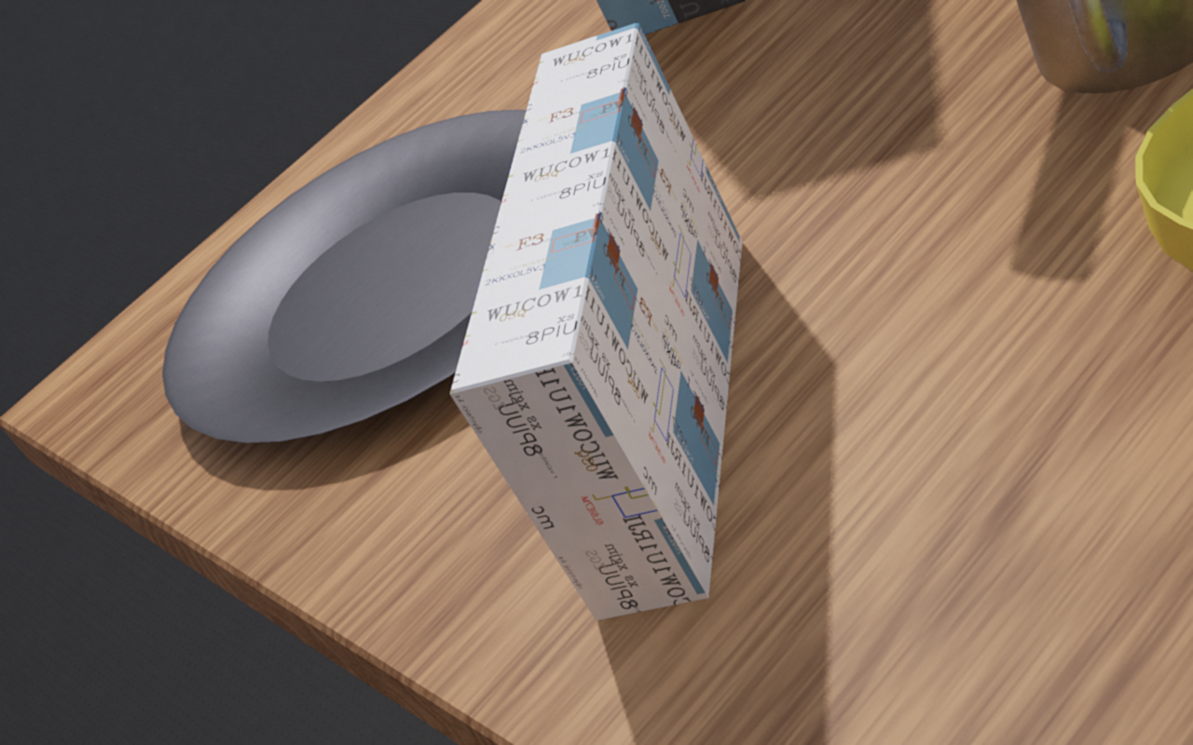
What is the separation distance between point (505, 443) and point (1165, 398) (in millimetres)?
188

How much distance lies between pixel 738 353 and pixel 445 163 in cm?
22.2

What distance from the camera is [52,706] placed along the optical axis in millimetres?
1661

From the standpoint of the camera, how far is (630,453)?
1.582 feet

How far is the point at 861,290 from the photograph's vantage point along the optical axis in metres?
0.592

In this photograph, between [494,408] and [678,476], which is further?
[678,476]

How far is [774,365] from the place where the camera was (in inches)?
22.91

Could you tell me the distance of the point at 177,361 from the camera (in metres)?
0.726

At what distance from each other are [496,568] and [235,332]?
22.2cm

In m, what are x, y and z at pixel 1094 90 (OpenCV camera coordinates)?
(0.177, -0.100, 0.618)

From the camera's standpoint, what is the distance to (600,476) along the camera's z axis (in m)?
0.485

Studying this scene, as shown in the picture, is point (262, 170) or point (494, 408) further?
point (262, 170)

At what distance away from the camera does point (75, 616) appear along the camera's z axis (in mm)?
1755

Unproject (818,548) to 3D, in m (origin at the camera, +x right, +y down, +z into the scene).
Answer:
(0.065, 0.051, 0.511)

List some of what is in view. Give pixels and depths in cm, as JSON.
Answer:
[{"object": "box", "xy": [608, 330], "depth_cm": 48.9}]

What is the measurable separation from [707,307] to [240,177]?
186.6 centimetres

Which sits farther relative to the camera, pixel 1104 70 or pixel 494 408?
pixel 1104 70

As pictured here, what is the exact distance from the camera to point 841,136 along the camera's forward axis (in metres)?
0.667
